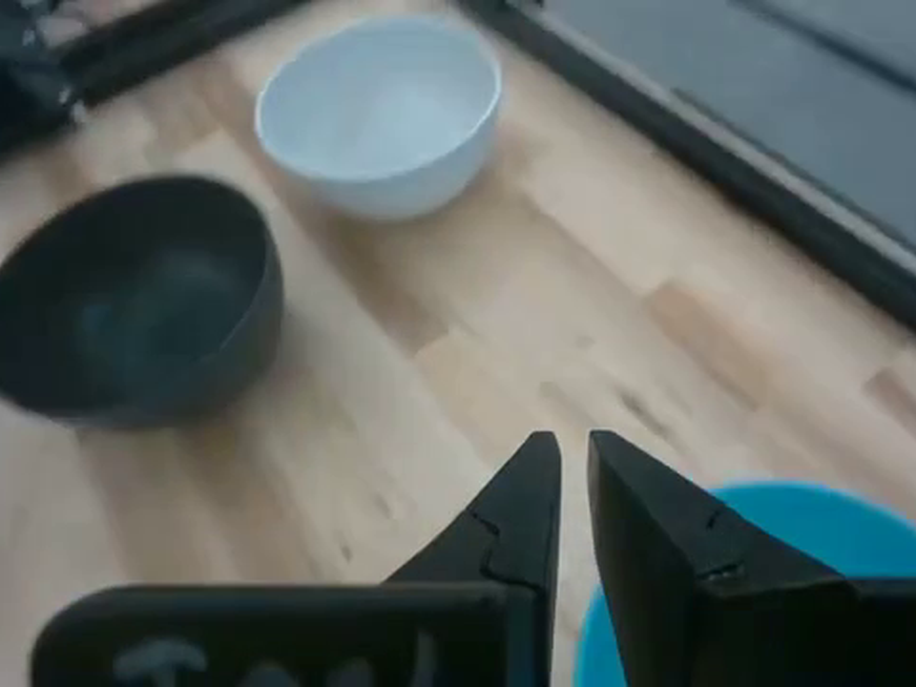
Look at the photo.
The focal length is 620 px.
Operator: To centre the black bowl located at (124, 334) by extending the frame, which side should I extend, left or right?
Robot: left
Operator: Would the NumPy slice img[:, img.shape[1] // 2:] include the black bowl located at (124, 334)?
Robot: no
